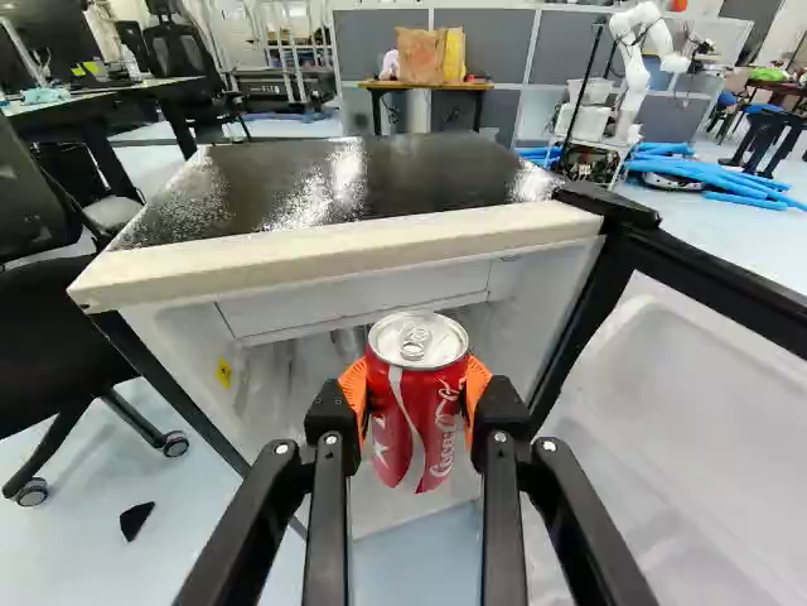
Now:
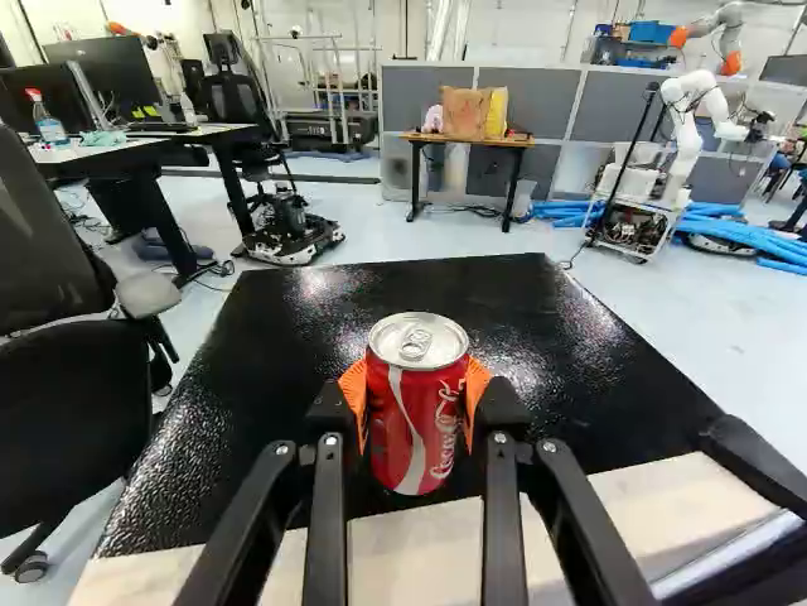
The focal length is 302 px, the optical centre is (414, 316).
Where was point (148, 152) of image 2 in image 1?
[93, 106]
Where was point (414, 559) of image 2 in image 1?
[336, 241]
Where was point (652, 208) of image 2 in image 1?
[606, 146]
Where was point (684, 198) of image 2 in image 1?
[634, 134]
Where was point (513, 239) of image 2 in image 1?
hidden
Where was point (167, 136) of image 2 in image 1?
[111, 91]
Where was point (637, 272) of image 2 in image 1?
hidden
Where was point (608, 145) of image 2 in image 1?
[564, 87]
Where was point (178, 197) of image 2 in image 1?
[129, 168]
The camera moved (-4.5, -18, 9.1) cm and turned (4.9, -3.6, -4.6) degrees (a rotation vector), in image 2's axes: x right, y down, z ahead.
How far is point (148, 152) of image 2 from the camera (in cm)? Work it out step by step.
Match in image 1: (93, 106)
Lens distortion: too large to triangulate
Depth by eye ~ 138.1 cm
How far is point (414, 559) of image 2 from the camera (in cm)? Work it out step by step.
Match in image 1: (336, 241)
Lens distortion: small
With the camera's turn undone = (336, 241) rotated by (-4.9, 3.6, 4.6) degrees = (362, 264)
Parallax in y = 264 - 559 = -295 px
Pixels from centre = 264 - 316 = -52 px
Depth = (focal length * move down - pixels from centre * move ahead) / parallax = (302 * (-18) - (-52) * 9.1) / (-295) = (-5436 - (-473.2)) / (-295) = -4962.8 / (-295) = 16.8 cm
